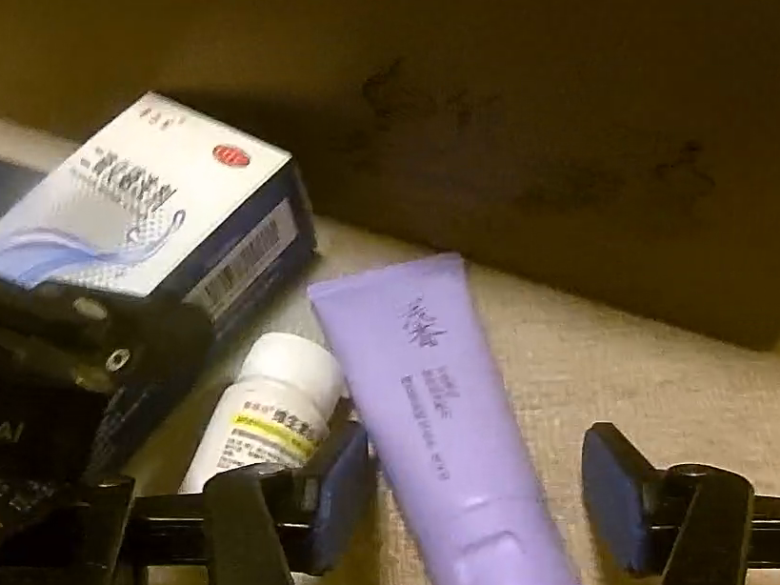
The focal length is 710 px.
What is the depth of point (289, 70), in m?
0.17
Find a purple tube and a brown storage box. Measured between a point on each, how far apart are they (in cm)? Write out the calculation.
Purple tube: at (404, 329), depth ≈ 14.9 cm
Brown storage box: at (642, 96), depth ≈ 14.3 cm
Difference across the image ≈ 7.0 cm
Depth difference = 14.9 - 14.3 = 0.6 cm
Straight-line distance = √(difference across the image² + depth difference²) = √(7.0² + 0.6²) = 7.0 cm
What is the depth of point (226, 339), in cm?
18.4
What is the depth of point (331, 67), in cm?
16.8
